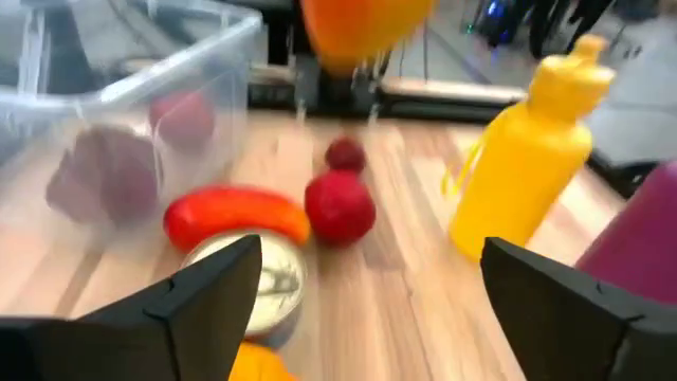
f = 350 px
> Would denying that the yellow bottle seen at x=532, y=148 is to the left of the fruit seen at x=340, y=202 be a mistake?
No
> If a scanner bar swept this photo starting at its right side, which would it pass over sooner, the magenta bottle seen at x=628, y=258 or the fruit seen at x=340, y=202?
The magenta bottle
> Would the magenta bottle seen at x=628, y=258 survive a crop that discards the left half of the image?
Yes
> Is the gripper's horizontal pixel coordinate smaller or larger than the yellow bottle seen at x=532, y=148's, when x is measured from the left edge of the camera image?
Smaller
